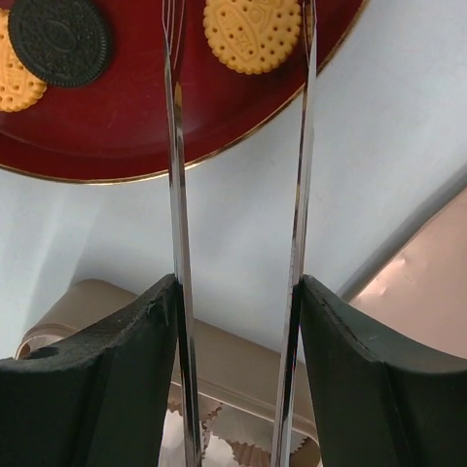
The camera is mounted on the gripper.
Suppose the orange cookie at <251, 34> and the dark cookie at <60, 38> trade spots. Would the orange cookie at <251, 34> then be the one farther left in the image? yes
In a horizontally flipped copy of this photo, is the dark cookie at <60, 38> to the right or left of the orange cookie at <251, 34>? right
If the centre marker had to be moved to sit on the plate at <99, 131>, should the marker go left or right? left
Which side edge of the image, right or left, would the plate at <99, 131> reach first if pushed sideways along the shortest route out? left
